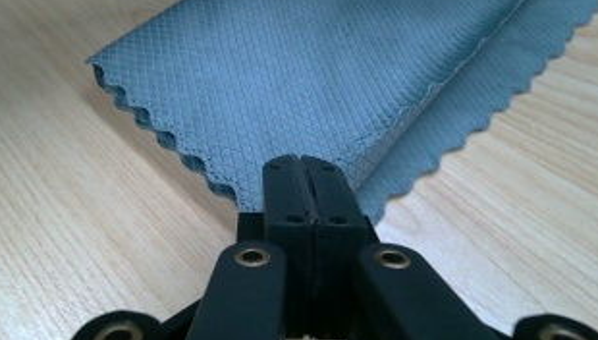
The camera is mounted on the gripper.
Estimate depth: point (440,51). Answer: 17.1 cm.
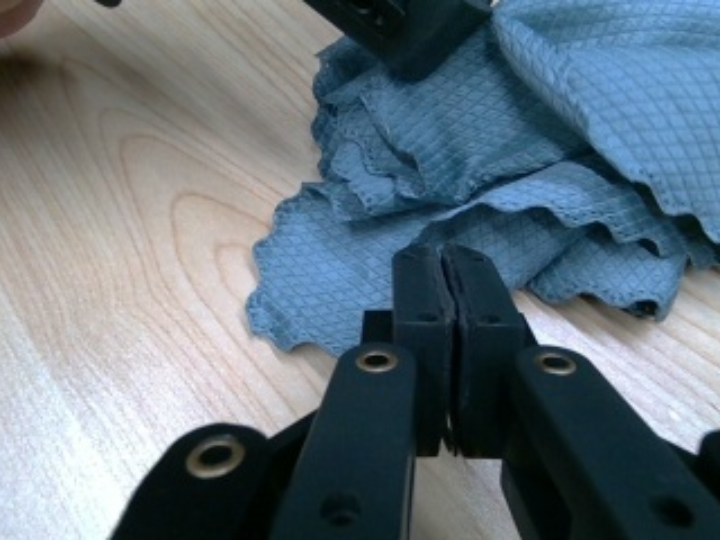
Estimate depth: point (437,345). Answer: 7.2 cm.
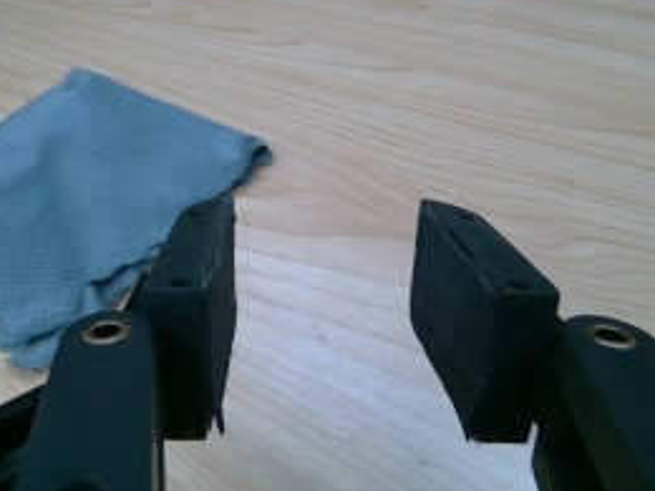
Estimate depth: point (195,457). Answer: 15.0 cm.
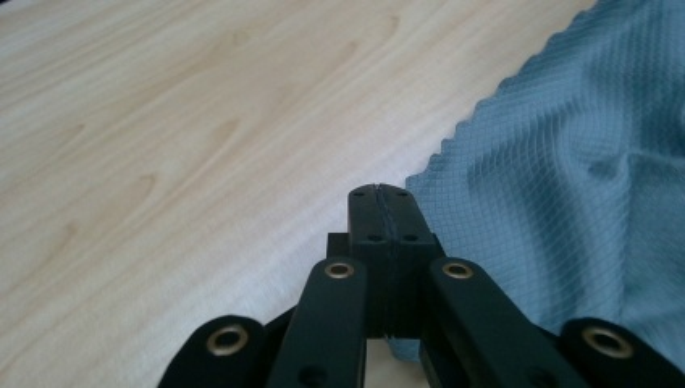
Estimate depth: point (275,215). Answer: 15.9 cm.
